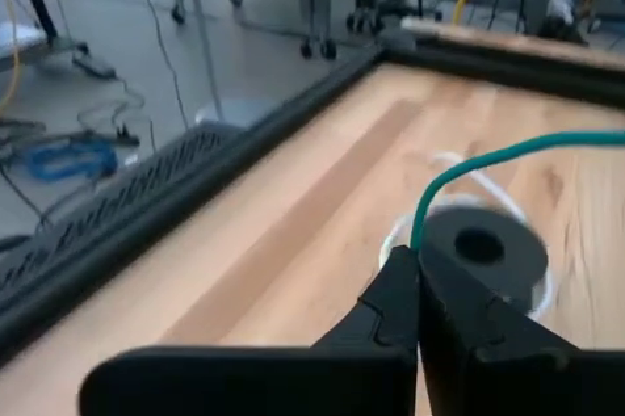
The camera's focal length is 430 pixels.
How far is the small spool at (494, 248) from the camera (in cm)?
22.4
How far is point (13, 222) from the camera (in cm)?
134.4
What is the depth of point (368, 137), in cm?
36.5
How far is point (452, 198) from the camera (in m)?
0.30
